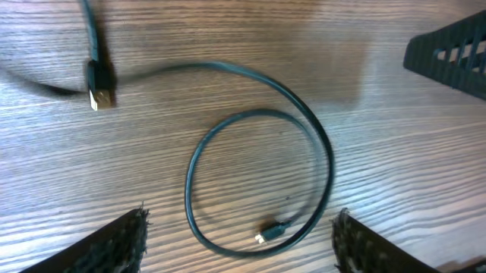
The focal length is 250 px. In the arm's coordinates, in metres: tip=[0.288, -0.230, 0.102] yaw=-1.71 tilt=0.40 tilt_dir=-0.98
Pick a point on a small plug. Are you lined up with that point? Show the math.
Small plug: at (272, 230)
Spot straight below the gripper: (200, 152)
Error right in the picture ≈ 0.068 m
Error up in the picture ≈ -0.083 m
Picture right, in the arm's axes = (cos(yaw), sin(yaw)) = (cos(-1.71), sin(-1.71)) = (-0.139, -0.990)
Picture up, in the arm's axes = (-sin(yaw), cos(yaw)) = (0.990, -0.139)
Move = error right × picture right + error up × picture up = 0.068 × (-0.139, -0.990) + (-0.083) × (0.990, -0.139) = (-0.092, -0.056) m
Target = tip + move = (0.288, -0.230) + (-0.092, -0.056) = (0.196, -0.286) m
Length of the move = √((-0.092)² + (-0.056)²) = 0.108 m
Lined up (within 0.02 m)? 0.108 ≥ 0.02, so no
